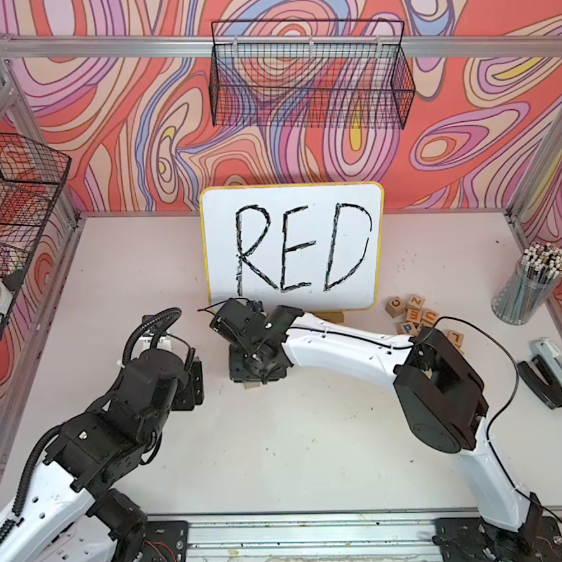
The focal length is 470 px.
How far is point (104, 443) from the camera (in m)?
0.519
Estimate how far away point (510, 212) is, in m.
1.248
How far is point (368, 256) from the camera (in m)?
0.928
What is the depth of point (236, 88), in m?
1.010
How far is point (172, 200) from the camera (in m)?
1.235
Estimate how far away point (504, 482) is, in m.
0.605
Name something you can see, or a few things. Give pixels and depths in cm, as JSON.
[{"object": "cup of pencils", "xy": [540, 266], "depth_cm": 88.9}]
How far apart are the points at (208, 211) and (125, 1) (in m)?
0.421
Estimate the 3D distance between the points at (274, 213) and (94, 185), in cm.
56.1
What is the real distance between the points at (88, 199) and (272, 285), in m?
0.598
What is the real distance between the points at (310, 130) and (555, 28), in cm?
51.9
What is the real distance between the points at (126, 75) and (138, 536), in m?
0.846
